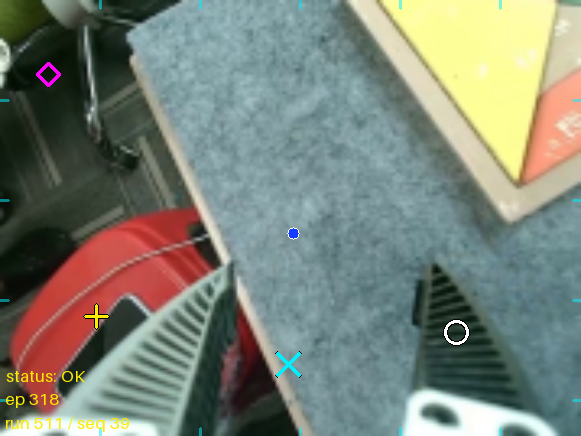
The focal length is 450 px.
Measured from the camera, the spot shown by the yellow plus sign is 482 mm away.
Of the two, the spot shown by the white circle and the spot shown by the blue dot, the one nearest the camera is the spot shown by the white circle.
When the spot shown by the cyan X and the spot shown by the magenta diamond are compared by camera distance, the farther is the spot shown by the magenta diamond.
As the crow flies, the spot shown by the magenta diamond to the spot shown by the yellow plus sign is 545 mm.
